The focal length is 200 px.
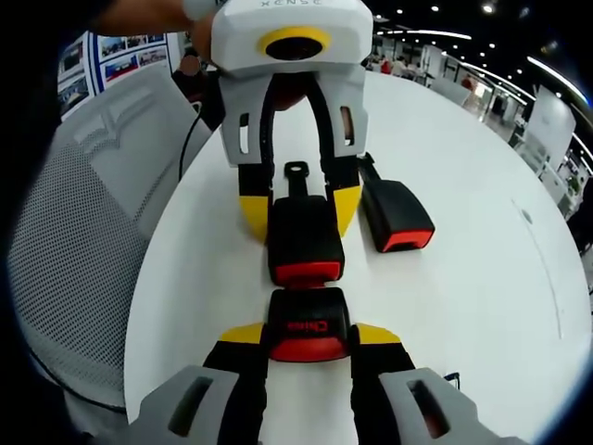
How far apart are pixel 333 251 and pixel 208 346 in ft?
0.381

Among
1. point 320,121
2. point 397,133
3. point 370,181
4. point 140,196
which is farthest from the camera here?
point 397,133

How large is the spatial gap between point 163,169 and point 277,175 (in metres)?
0.198

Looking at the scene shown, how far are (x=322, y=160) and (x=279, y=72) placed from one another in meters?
0.069

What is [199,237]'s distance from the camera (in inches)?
6.81

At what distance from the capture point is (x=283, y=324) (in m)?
0.102

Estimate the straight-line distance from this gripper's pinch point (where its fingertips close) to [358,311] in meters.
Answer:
0.038

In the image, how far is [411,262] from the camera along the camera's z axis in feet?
0.512

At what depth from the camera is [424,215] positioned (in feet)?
0.493

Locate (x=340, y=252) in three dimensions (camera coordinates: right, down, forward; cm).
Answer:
(2.5, 1.5, 13.0)

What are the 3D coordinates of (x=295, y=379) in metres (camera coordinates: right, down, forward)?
(-0.005, 0.100, 0.104)

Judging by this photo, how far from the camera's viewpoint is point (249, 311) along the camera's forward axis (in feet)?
0.438

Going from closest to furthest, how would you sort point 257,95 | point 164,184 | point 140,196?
point 257,95 → point 140,196 → point 164,184

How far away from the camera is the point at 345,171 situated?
0.133 m

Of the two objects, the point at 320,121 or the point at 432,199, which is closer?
the point at 320,121

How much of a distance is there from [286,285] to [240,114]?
121 mm

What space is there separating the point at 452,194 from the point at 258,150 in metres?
0.257

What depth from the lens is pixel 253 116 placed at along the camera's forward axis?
4.25 inches

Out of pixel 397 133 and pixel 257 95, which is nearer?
pixel 257 95

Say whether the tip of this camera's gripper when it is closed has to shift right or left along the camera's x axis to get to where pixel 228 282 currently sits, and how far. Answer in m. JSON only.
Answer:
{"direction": "left", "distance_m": 0.064}

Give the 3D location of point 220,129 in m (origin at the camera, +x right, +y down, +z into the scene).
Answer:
(-0.054, -0.066, 0.109)

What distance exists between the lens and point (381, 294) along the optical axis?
140mm

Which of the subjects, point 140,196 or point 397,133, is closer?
point 140,196

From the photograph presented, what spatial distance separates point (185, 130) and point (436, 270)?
1.365 feet

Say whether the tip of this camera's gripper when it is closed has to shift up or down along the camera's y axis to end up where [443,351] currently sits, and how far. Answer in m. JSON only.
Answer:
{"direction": "down", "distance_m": 0.036}

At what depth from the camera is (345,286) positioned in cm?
14.5

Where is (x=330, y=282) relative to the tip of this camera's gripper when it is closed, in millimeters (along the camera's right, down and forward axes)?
(17, -22, 22)
